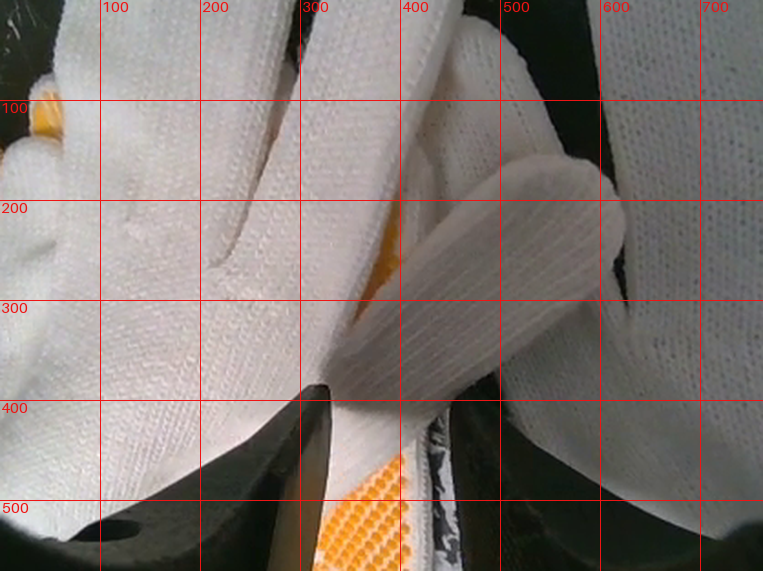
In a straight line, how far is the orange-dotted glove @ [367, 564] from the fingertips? 0.057 metres.
